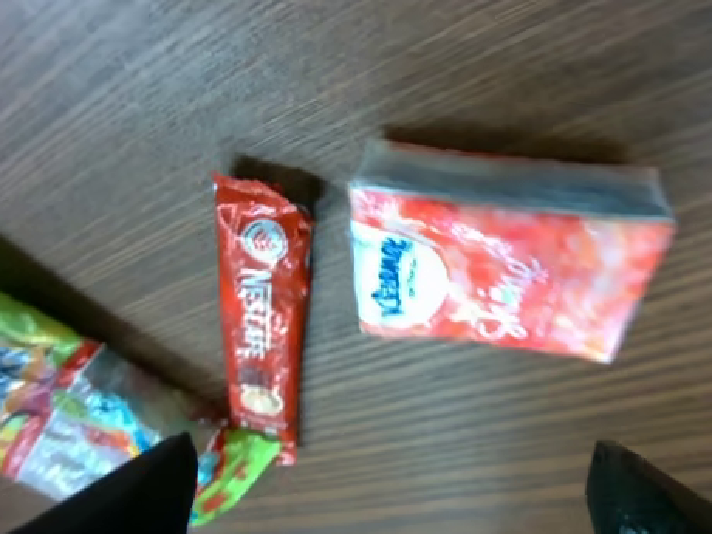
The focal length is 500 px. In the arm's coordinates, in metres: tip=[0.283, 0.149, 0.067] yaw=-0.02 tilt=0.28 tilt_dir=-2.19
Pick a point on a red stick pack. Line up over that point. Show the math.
Red stick pack: pixel (263, 225)
Going straight down, the gripper lands at: (423, 292)
Gap right in the image ≈ -0.051 m
Gap up in the image ≈ 0.004 m
Image right, in the arm's axes = (cos(yaw), sin(yaw)) = (cos(-0.02), sin(-0.02)) = (1.000, -0.020)
Image up, in the arm's axes = (-sin(yaw), cos(yaw)) = (0.020, 1.000)
Move = gap right × image right + gap up × image up = -0.051 × (1.000, -0.020) + 0.004 × (0.020, 1.000) = (-0.051, 0.005) m
New position = tip + move = (0.283, 0.149) + (-0.051, 0.005) = (0.232, 0.154) m
Distance to move = √((-0.051)² + 0.005²) = 0.051 m
Already lined up (within 0.02 m)? 0.051 ≥ 0.02, so no
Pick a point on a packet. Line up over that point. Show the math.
Packet: pixel (508, 246)
Going straight down, the gripper lands at: (423, 292)
Gap right in the image ≈ 0.021 m
Gap up in the image ≈ 0.017 m
Image right, in the arm's axes = (cos(yaw), sin(yaw)) = (cos(-0.02), sin(-0.02)) = (1.000, -0.020)
Image up, in the arm's axes = (-sin(yaw), cos(yaw)) = (0.020, 1.000)
Move = gap right × image right + gap up × image up = 0.021 × (1.000, -0.020) + 0.017 × (0.020, 1.000) = (0.021, 0.017) m
New position = tip + move = (0.283, 0.149) + (0.021, 0.017) = (0.304, 0.166) m
Distance to move = √(0.021² + 0.017²) = 0.027 m
Already lined up (within 0.02 m)? 0.027 ≥ 0.02, so no
